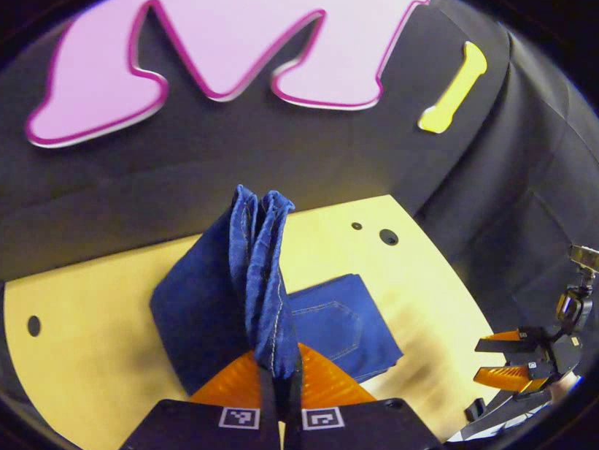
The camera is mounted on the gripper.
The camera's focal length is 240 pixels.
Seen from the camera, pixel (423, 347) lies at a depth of 13.7 inches.
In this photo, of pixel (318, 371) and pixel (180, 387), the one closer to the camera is pixel (318, 371).
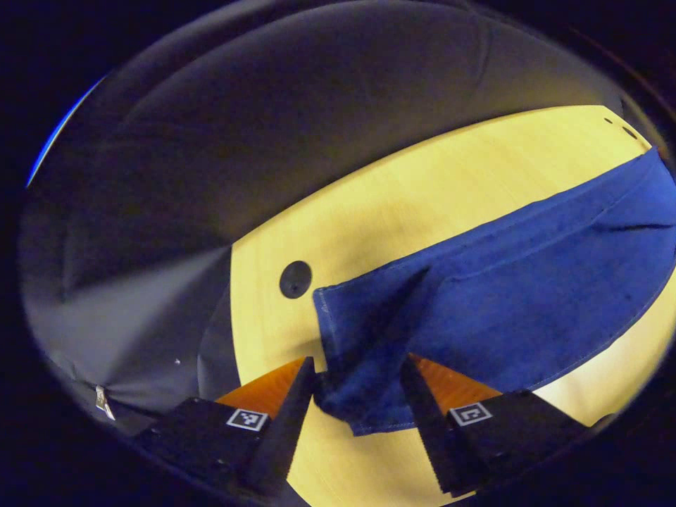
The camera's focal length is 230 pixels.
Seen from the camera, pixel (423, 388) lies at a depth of 3.4 inches.
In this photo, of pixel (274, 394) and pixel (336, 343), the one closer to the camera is pixel (274, 394).
